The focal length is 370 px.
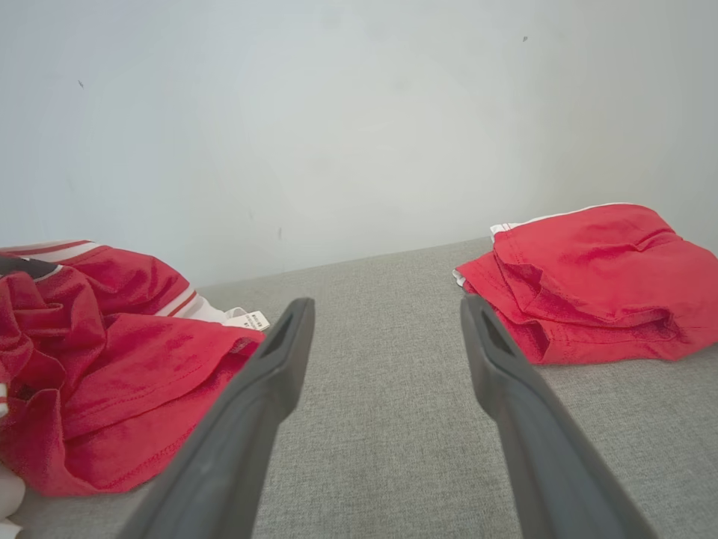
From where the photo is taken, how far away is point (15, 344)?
0.711 ft

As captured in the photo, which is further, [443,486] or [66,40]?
[66,40]

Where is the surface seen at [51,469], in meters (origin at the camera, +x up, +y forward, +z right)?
(-0.109, 0.202, -0.169)

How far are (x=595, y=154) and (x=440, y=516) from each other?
574 mm

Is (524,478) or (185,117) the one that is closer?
(524,478)

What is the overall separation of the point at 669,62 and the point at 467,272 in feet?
1.599

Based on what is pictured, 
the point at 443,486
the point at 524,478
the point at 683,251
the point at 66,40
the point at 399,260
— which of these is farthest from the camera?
the point at 66,40

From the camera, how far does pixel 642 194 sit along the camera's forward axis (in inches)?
21.61

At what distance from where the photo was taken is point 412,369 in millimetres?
239

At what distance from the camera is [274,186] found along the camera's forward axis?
566mm

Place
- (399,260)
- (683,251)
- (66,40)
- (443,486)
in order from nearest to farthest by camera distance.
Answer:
1. (443,486)
2. (683,251)
3. (399,260)
4. (66,40)

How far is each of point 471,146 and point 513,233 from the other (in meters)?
0.262

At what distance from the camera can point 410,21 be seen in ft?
1.572

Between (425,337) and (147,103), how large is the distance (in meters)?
0.498

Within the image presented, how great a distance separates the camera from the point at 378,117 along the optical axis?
1.721 feet

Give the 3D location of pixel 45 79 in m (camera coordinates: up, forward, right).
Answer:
(0.246, 0.517, -0.407)

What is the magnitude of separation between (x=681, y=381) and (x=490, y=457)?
128mm

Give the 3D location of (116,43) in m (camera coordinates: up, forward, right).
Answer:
(0.283, 0.499, -0.303)

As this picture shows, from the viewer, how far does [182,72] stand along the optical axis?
510 mm

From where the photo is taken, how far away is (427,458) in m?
0.181

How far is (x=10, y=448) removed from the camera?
0.701 ft

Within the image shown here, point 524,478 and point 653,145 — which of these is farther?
point 653,145

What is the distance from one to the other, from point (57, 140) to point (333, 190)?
0.382 metres
